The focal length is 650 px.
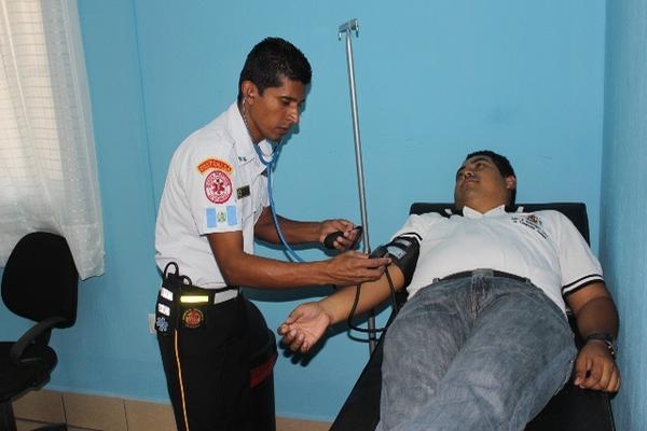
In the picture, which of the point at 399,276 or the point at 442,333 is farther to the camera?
the point at 399,276

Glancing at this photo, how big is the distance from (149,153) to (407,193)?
3.26 ft

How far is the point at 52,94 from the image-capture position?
2359mm

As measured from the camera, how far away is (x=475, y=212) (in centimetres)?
202

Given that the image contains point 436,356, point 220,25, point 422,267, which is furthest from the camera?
point 220,25

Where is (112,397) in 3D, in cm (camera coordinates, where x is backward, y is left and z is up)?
(-276, 89, -77)

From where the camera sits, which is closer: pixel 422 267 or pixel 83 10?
pixel 422 267

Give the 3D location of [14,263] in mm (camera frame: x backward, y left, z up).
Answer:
(-2506, 1186, -184)

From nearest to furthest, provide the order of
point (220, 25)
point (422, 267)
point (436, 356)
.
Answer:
point (436, 356)
point (422, 267)
point (220, 25)

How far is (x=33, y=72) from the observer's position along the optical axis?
92.8 inches

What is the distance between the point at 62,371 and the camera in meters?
2.81

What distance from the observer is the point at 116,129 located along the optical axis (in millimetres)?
2465

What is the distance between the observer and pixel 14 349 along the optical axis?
229cm

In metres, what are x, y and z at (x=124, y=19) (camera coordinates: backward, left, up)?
(-2.38, 0.72, 0.71)

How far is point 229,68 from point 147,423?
151 centimetres

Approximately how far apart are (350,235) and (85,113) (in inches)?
45.3

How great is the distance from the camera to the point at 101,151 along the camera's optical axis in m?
2.50

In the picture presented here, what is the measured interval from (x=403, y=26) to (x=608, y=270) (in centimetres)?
97

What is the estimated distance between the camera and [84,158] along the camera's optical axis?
7.95 feet

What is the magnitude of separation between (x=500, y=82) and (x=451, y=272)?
24.9 inches

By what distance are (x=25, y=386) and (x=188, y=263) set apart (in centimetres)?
89

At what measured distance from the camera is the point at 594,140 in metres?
1.99

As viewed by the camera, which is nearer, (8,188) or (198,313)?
(198,313)
